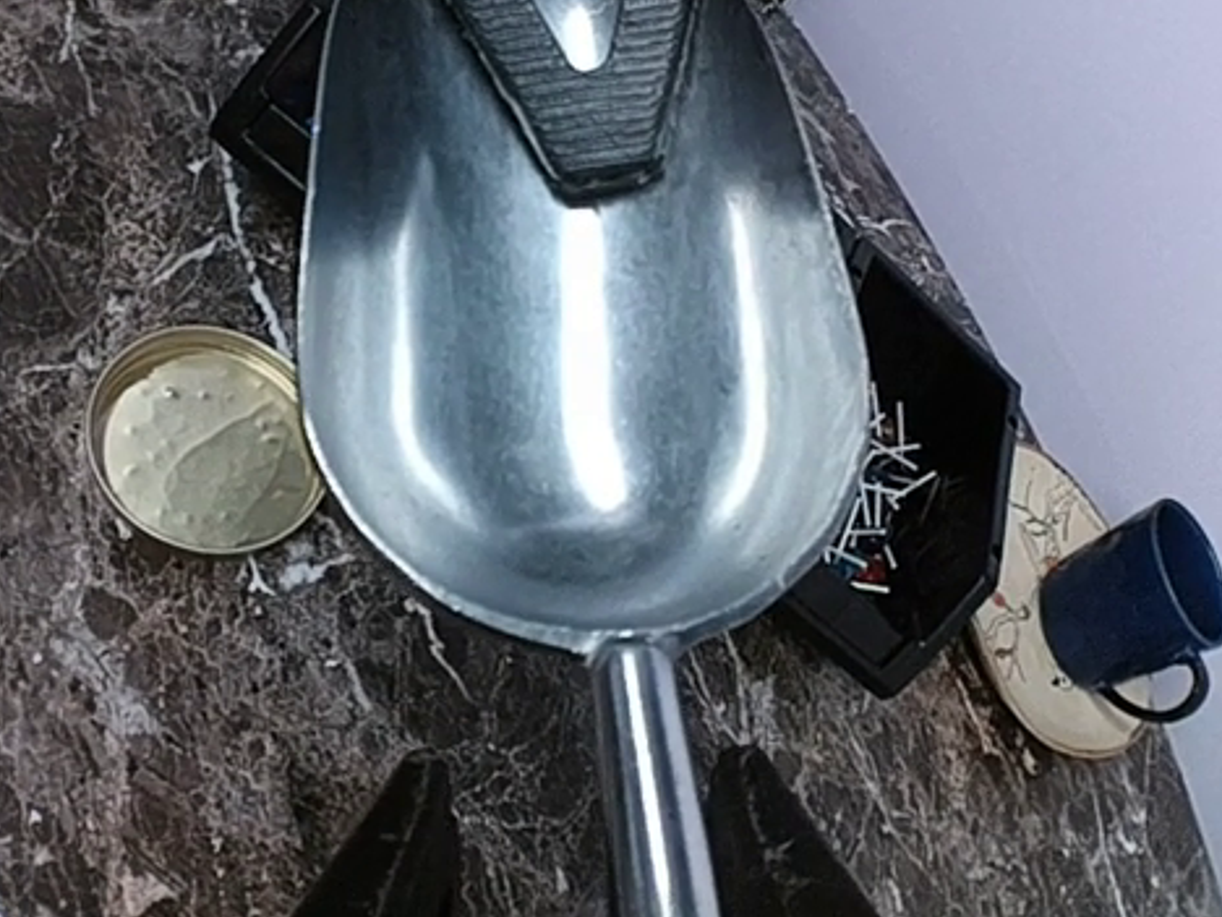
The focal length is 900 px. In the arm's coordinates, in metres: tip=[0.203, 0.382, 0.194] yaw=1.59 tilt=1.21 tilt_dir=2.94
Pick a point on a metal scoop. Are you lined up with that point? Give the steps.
Metal scoop: pixel (588, 411)
Spot straight below the gripper: (266, 874)
Gap right in the image: about -0.010 m (measured parallel to the ground, though from here the point appears right of the landing spot)
Gap up in the image: about 0.038 m
Image right, in the arm's axes = (cos(yaw), sin(yaw)) = (cos(1.59), sin(1.59)) = (-0.019, 1.000)
Image up, in the arm's axes = (-sin(yaw), cos(yaw)) = (-1.000, -0.019)
Move = gap right * image right + gap up * image up = -0.010 * (-0.019, 1.000) + 0.038 * (-1.000, -0.019) = (-0.038, -0.011) m
Goal = tip + move = (0.203, 0.382) + (-0.038, -0.011) = (0.165, 0.371) m
Length of the move = sqrt((-0.038)^2 + (-0.011)^2) = 0.040 m
Lined up (within 0.02 m)? 0.040 >= 0.02, so no
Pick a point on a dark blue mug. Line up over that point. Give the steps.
Dark blue mug: pixel (1134, 607)
Spot straight below the gripper: (266, 874)
Gap right in the image: about 0.388 m
Gap up in the image: about 0.124 m
Image right, in the arm's axes = (cos(yaw), sin(yaw)) = (cos(1.59), sin(1.59)) = (-0.019, 1.000)
Image up, in the arm's axes = (-sin(yaw), cos(yaw)) = (-1.000, -0.019)
Move = gap right * image right + gap up * image up = 0.388 * (-0.019, 1.000) + 0.124 * (-1.000, -0.019) = (-0.131, 0.386) m
Goal = tip + move = (0.203, 0.382) + (-0.131, 0.386) = (0.072, 0.768) m
Length of the move = sqrt((-0.131)^2 + 0.386^2) = 0.408 m
Lined up before the move (within 0.02 m)? 0.408 >= 0.02, so no
